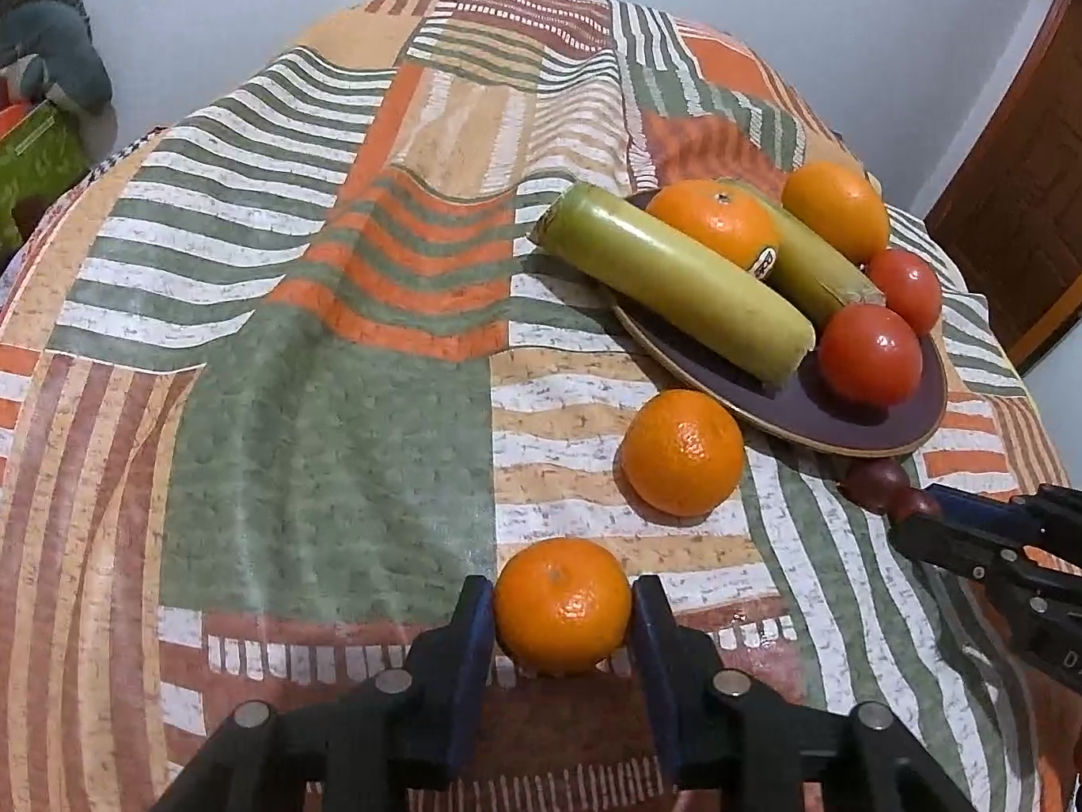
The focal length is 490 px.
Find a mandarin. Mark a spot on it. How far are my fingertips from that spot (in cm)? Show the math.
Where the fingertips would meet: at (565, 593), depth ≈ 13.1 cm
Mandarin: at (563, 608), depth ≈ 10.4 cm
Forward = object depth - fingertip depth = 10.4 - 13.1 = -2.7 cm
Right of the fingertips ≈ 0.0 cm
Down from the fingertips ≈ -0.4 cm
Total distance = √(forward² + right² + down²) = √((-2.7)² + 0.0² + (-0.4)²) = 2.7 cm
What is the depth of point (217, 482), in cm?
11.1
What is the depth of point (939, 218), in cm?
145.7
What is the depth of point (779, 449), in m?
0.170
